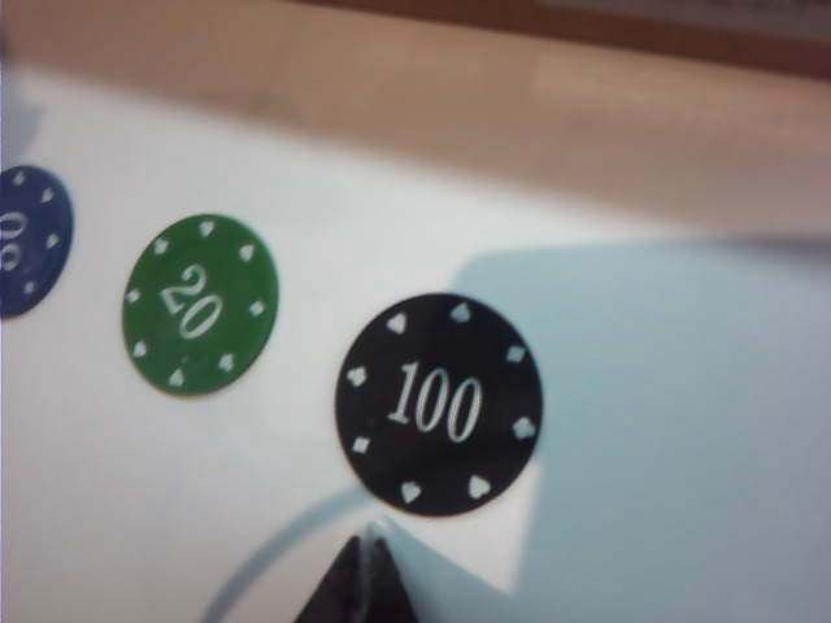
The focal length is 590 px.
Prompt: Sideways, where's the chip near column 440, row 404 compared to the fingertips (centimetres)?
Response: Right: 1.2 centimeters.

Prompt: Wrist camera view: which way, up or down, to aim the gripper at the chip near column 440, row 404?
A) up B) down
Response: A) up

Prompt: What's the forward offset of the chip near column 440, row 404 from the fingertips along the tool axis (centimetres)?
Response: 2.0 centimeters.

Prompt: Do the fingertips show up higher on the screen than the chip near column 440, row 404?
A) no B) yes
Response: A) no

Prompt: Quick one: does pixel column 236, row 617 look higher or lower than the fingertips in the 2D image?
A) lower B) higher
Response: A) lower

